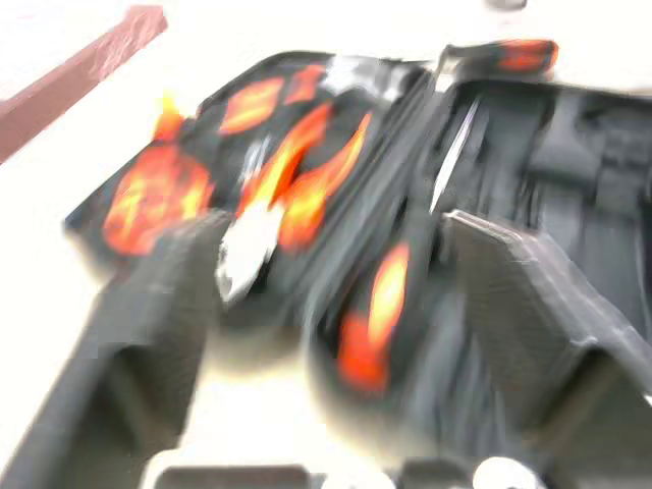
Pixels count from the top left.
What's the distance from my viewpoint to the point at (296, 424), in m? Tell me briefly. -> Somewhere near 0.175 meters.
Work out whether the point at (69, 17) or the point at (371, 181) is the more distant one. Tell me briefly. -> Looks like the point at (69, 17).
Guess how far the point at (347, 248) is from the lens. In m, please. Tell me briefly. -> Roughly 0.202 meters from the viewpoint.
